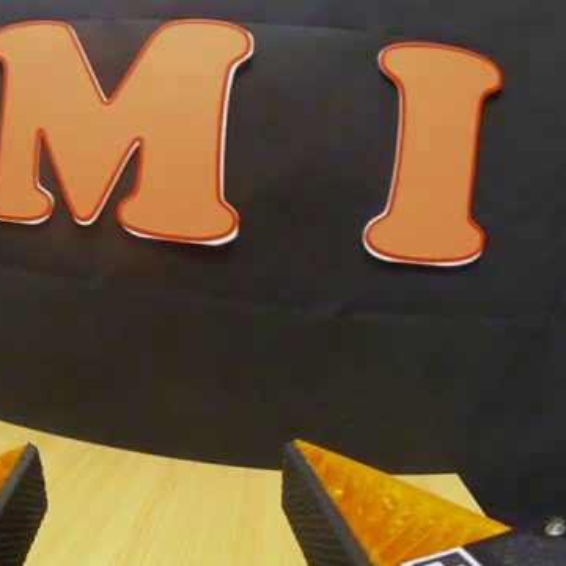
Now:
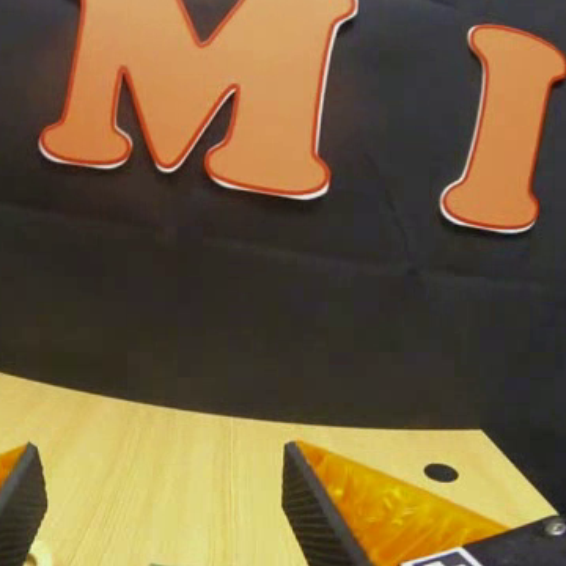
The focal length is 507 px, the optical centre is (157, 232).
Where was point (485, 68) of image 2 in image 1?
[401, 91]
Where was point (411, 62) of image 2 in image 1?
[323, 93]
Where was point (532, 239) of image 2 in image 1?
[480, 271]
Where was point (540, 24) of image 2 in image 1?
[466, 34]
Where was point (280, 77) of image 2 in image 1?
[181, 126]
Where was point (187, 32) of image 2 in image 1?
[94, 91]
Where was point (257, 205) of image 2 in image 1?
[175, 251]
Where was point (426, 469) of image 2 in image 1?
hidden
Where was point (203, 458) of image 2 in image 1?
[134, 497]
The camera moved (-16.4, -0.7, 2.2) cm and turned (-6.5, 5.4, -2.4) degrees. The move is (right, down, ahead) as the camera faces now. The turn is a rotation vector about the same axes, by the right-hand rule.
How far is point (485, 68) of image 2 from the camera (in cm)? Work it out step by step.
Same point in image 1: (401, 91)
Lens distortion: too large to triangulate
Depth by eye: about 51.7 cm
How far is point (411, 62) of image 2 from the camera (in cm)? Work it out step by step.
Same point in image 1: (323, 93)
Lens distortion: too large to triangulate
Depth by eye: about 53.7 cm
